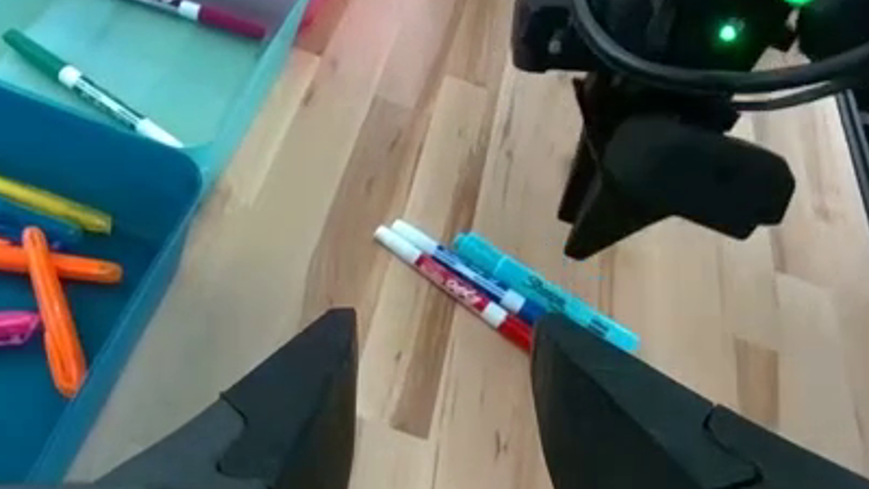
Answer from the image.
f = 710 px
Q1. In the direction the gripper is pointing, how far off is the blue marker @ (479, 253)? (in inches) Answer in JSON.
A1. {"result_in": 11.5}

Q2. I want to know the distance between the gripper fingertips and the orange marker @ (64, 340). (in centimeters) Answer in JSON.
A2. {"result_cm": 27.6}

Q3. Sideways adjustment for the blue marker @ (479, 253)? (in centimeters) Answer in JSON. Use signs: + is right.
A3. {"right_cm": 4.0}

